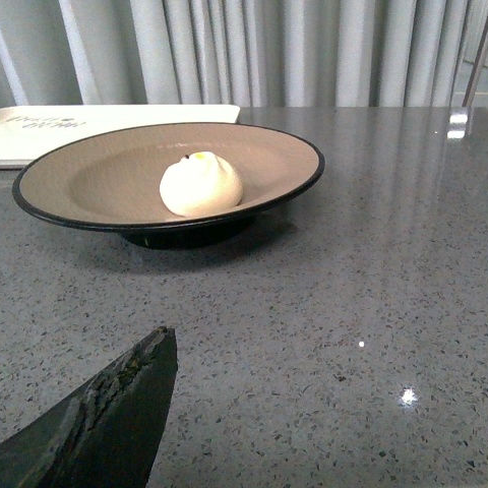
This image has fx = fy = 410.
The remaining forward travel before the fingers are even with the plate at (97, 183) is twenty-four centimetres.
With respect to the gripper tips, the lateral displacement of the plate at (97, 183) is eighteen centimetres left.
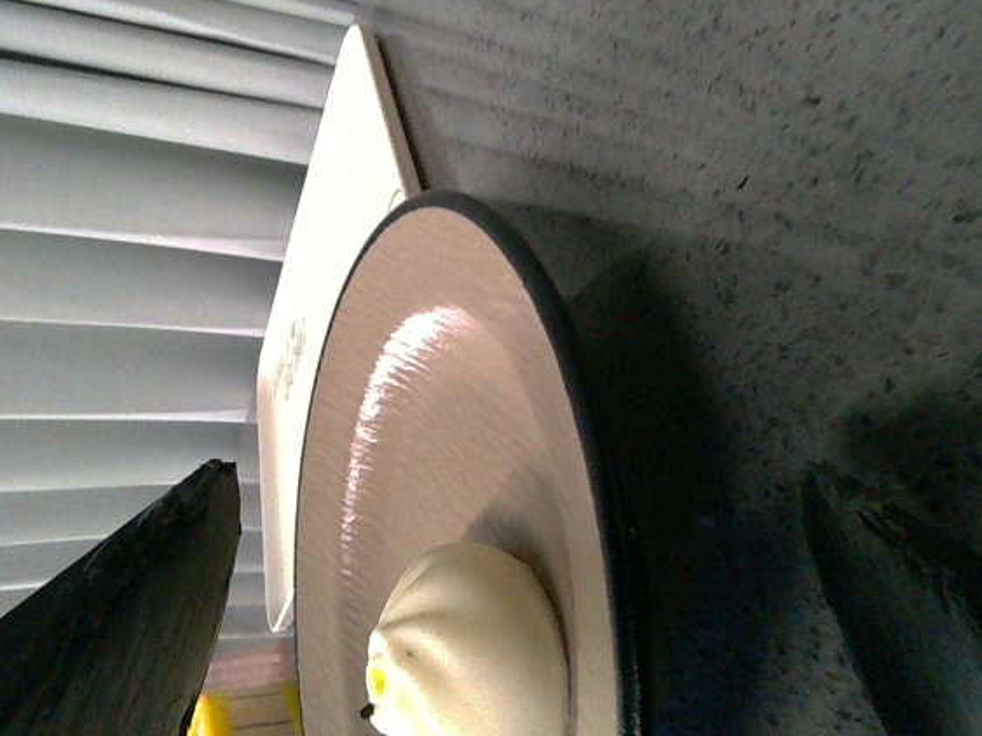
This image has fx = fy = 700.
The remaining forward travel before the fingers are even with the plate at (449, 422) is eleven centimetres.
